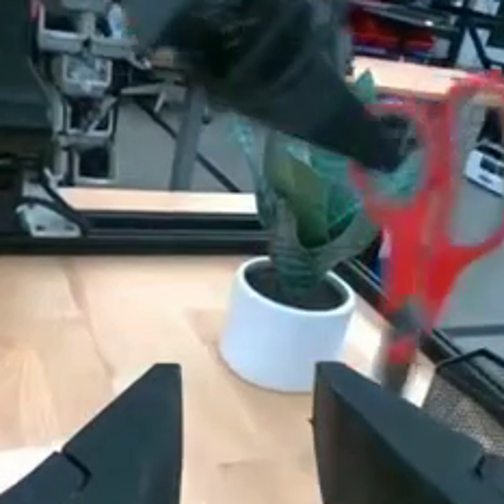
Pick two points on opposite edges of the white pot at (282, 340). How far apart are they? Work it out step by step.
True span ≈ 9.2 cm
Edge pixels: (228, 313), (343, 343)
Span in pixels = sqrt((343 - 228)^2 + (343 - 313)^2) = 119 px
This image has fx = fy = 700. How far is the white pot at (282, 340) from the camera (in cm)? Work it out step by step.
Depth = focal length * true span / span in pixels = 700 * 9.2 / 119 = 54.1 cm
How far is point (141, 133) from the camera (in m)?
3.839
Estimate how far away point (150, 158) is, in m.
3.475
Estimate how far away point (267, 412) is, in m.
0.523
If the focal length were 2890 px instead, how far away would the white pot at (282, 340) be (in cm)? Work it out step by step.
Depth = focal length * true span / span in pixels = 2890 * 9.2 / 119 = 223.4 cm
